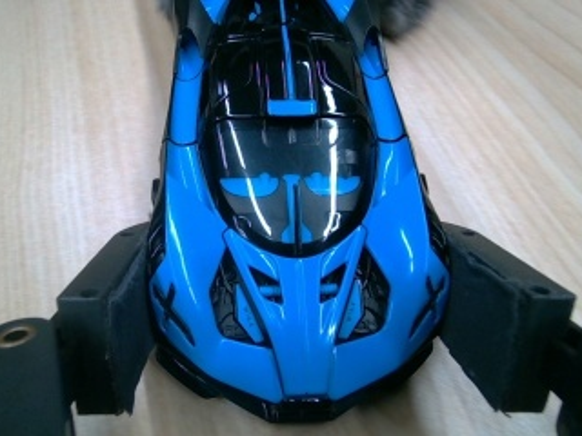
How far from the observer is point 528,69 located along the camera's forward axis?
15.4 centimetres

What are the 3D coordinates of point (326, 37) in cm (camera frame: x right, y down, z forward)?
(0.8, -4.1, 9.0)

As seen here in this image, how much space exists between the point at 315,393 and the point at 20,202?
10.4 cm

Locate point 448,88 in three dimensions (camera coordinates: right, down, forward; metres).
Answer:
(0.056, -0.047, 0.148)

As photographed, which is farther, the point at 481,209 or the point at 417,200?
the point at 481,209

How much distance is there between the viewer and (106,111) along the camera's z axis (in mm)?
132

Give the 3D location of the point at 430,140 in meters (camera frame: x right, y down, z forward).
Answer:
(0.046, -0.026, 0.135)

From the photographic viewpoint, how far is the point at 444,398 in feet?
0.323

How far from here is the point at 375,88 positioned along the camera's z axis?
9.2 centimetres

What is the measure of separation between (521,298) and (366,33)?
0.067 m

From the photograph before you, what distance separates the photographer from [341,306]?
0.240ft

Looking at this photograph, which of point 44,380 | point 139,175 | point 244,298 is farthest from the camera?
point 139,175

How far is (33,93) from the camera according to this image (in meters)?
0.134

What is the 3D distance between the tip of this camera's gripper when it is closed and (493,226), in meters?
0.061

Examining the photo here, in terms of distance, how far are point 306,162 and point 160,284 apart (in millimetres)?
37

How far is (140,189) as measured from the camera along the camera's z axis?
0.390 feet

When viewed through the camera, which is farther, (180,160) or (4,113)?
(4,113)

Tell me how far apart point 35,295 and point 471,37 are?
178 millimetres

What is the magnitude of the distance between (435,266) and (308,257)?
2.5 cm

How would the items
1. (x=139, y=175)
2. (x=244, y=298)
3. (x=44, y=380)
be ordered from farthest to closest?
(x=139, y=175) → (x=244, y=298) → (x=44, y=380)

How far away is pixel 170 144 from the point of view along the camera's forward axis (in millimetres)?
83

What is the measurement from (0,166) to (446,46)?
16.6cm

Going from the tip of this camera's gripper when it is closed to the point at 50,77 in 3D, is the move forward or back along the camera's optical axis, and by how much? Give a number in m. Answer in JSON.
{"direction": "forward", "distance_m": 0.025}

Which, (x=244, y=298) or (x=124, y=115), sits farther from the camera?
(x=124, y=115)

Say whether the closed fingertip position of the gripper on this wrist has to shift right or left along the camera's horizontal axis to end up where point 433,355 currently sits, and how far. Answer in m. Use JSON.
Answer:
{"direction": "right", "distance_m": 0.036}

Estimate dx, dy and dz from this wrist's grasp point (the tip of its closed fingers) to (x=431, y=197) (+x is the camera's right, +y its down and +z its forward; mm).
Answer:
(44, -13, 12)

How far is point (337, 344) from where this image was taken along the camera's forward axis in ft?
0.235
